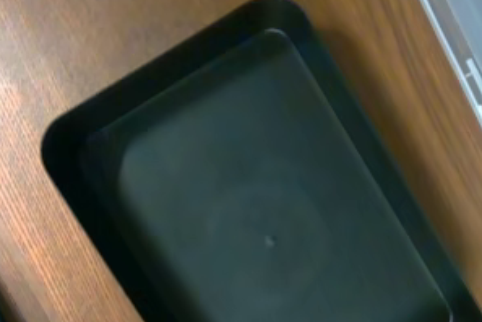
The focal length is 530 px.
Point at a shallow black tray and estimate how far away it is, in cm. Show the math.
Location: (223, 169)
Opposite edges: (143, 315), (392, 162)
Size in the image = √((392 − 143)² + (315 − 162)²) = 292 px
Physical size ≈ 19.8 cm
Distance = focal length × physical size / size in the image = 530 × 19.8 / 292 = 35.9 cm
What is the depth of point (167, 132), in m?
0.36
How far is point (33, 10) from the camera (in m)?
0.35
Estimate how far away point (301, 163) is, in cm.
36.8
